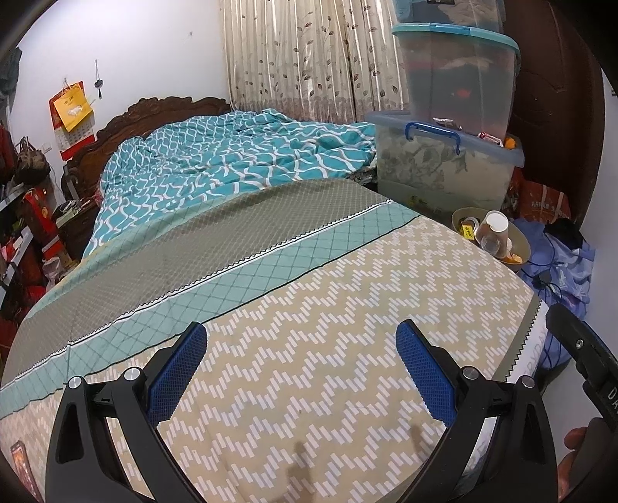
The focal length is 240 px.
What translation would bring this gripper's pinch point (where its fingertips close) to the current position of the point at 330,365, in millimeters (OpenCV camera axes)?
(29, 74, 97)

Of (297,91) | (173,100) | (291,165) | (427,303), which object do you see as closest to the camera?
(427,303)

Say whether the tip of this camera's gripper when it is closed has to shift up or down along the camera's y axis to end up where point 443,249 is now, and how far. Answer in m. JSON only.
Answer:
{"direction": "up", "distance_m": 0.052}

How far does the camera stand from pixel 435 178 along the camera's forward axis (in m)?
0.537

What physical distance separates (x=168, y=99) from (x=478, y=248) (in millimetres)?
2482

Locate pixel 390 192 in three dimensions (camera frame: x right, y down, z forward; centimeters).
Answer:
(27.5, -21.4, 69.1)

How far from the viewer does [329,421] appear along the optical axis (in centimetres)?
18.0

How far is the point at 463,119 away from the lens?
434 mm

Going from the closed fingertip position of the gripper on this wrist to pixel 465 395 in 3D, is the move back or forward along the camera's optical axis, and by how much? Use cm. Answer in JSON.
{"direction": "back", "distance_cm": 7.8}

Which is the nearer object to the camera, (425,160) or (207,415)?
(207,415)

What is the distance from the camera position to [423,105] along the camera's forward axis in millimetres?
498

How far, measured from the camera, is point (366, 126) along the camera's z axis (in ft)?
2.727

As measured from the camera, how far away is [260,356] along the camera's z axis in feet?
0.790

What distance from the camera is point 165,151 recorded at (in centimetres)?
143.5

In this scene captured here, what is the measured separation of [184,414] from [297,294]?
20.5 centimetres

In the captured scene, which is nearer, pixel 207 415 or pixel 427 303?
pixel 207 415

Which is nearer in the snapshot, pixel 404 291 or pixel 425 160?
pixel 404 291

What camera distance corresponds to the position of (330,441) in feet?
0.540

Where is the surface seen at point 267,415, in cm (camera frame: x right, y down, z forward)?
(-3.4, 14.7, 18.8)

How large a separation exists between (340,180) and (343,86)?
104.4cm

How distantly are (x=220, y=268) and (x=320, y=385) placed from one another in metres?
0.246

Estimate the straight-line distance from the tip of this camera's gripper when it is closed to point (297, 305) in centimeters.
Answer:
16.7

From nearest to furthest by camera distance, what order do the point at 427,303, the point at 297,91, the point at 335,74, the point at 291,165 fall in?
the point at 427,303 < the point at 291,165 < the point at 335,74 < the point at 297,91

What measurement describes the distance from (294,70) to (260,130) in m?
0.553

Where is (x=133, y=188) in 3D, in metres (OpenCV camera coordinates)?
(-0.856, -0.360, 0.934)

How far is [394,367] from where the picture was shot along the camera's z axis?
215 millimetres

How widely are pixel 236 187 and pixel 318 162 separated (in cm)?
27.7
